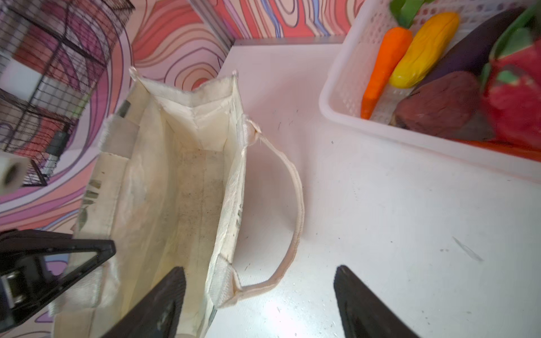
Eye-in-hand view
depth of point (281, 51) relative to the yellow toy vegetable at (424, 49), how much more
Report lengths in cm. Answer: approximately 22.8cm
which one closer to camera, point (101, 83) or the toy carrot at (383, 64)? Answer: the toy carrot at (383, 64)
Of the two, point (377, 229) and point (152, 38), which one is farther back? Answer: point (152, 38)
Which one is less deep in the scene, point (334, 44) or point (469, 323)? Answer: point (469, 323)
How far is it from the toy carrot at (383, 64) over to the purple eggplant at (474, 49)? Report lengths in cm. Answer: approximately 9.9cm
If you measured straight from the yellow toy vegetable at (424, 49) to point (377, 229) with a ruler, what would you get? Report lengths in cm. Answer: approximately 25.7cm
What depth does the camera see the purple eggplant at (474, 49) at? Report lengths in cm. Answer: approximately 24.6cm
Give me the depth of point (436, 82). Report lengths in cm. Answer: approximately 22.6cm
